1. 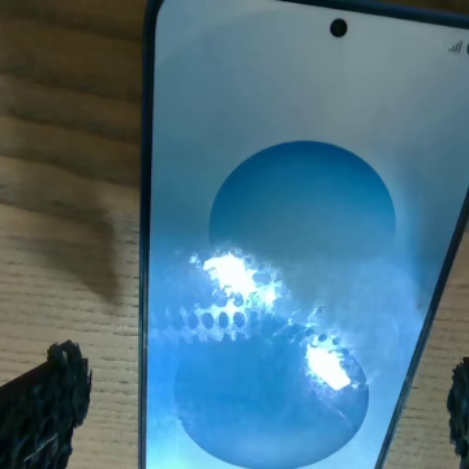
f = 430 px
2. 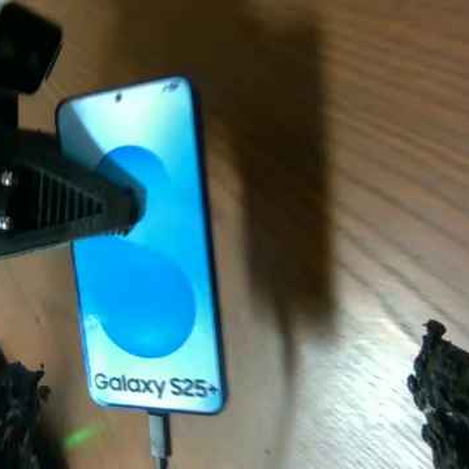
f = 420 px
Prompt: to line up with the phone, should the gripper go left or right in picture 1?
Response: Right

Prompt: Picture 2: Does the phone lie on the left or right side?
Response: Left

